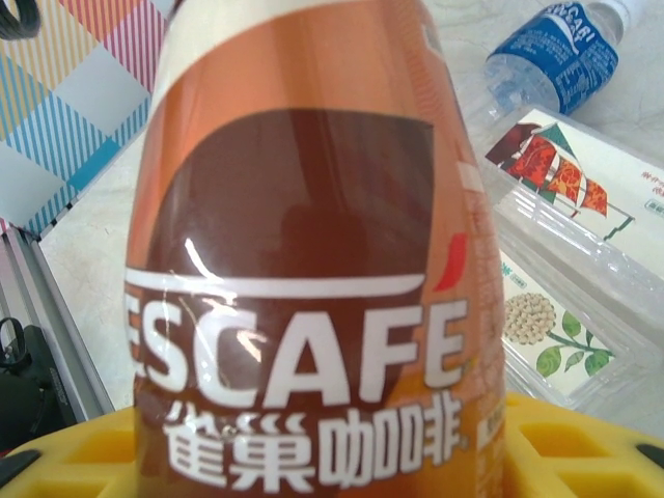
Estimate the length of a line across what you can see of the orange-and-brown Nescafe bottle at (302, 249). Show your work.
True size ~ 5.5 cm
Edge pixels: (129, 249), (497, 249)
Size in pixels = 497 - 129 = 368 px
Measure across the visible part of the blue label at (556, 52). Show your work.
True size ~ 5.8 cm
Edge pixels: (530, 22), (593, 94)
Size in pixels = sqrt((593 - 530)**2 + (94 - 22)**2) = 96 px
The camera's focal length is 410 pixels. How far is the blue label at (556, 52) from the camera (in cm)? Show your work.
Distance = focal length * true size / size in pixels = 410 * 5.8 / 96 = 24.8 cm
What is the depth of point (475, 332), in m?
0.056
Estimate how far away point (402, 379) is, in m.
0.050
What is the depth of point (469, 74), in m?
0.333
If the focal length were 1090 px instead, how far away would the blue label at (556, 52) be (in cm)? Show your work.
Distance = focal length * true size / size in pixels = 1090 * 5.8 / 96 = 65.9 cm
